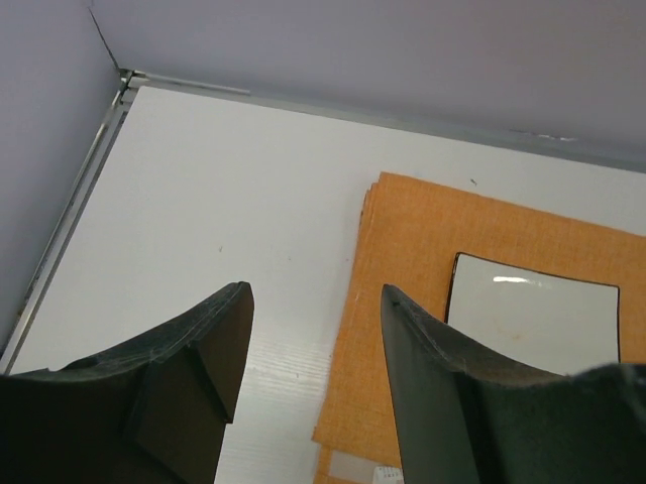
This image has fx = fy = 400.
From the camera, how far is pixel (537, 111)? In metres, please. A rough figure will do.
About 0.58 metres.
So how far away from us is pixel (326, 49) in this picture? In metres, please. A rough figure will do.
About 0.55 metres.
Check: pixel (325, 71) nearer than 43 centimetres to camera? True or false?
False.
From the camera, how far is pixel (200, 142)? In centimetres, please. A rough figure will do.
About 58 centimetres.
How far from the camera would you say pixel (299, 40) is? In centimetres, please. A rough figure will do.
About 54 centimetres.
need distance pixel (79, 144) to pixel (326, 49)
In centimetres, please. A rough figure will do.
About 39 centimetres.
